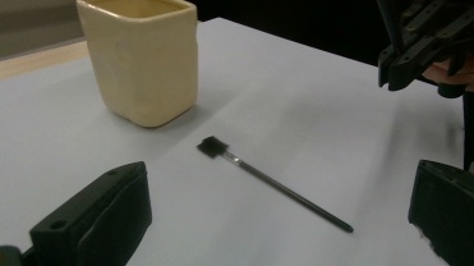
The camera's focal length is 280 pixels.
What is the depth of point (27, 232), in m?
0.190
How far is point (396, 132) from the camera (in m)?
0.344
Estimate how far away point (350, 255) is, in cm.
20.7
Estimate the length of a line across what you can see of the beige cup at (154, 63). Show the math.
Physical span ≈ 9.7 cm
Endpoints: (92, 63), (197, 63)
Span in the image = 197 - 92 = 105 px
